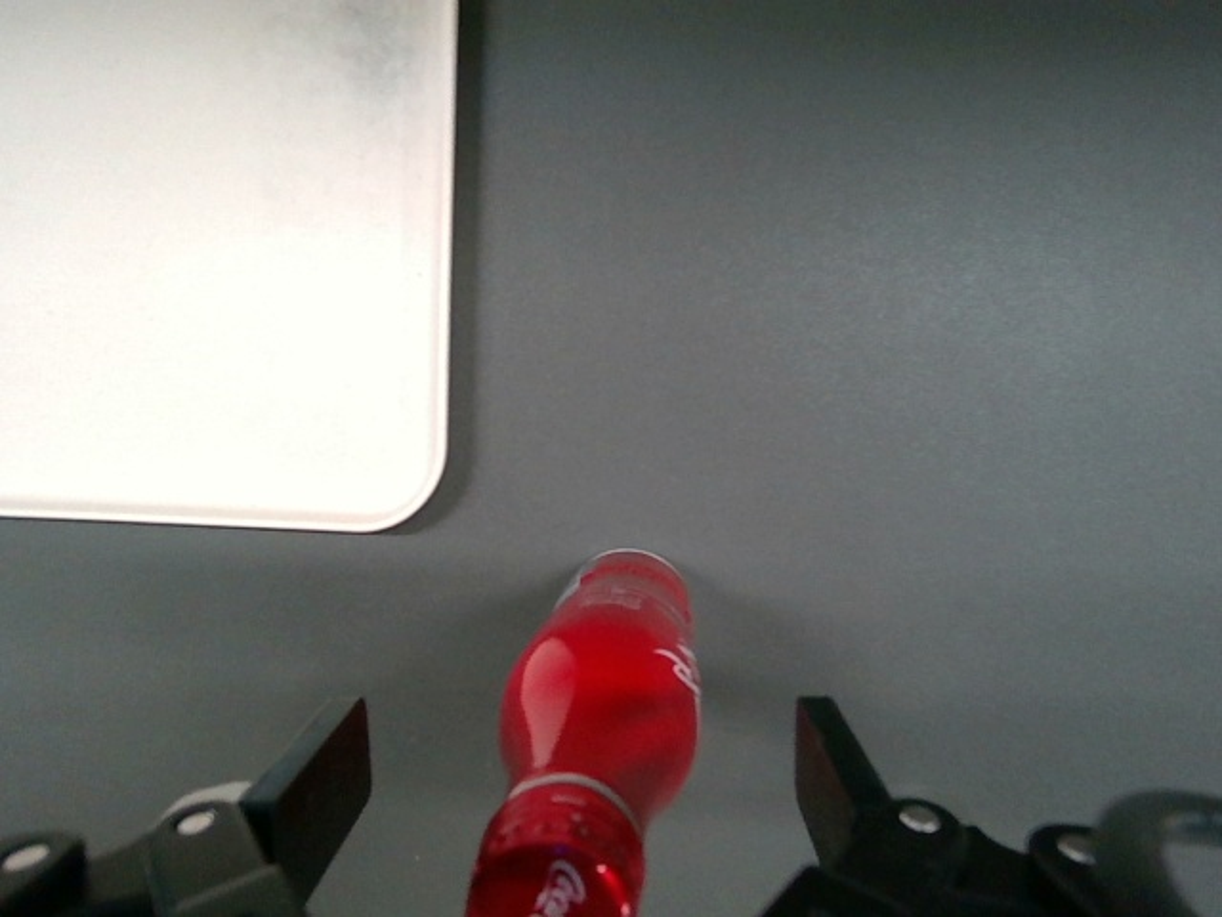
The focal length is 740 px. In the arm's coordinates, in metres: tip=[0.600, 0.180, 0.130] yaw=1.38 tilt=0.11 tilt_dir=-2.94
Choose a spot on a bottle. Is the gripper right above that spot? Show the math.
Bottle: pixel (600, 707)
Going straight down, the gripper lands at: (573, 711)
Offset right in the picture ≈ 0.005 m
Offset up in the picture ≈ 0.000 m
Picture right, in the arm's axes = (cos(yaw), sin(yaw)) = (cos(1.38), sin(1.38)) = (0.190, 0.982)
Picture up, in the arm's axes = (-sin(yaw), cos(yaw)) = (-0.982, 0.190)
Move = offset right × picture right + offset up × picture up = 0.005 × (0.190, 0.982) + 0.000 × (-0.982, 0.190) = (0.001, 0.005) m
New position = tip + move = (0.600, 0.180) + (0.001, 0.005) = (0.601, 0.185) m
Length of the move = √(0.001² + 0.005²) = 0.005 m
Lined up (within 0.02 m)? 0.005 < 0.02, so yes
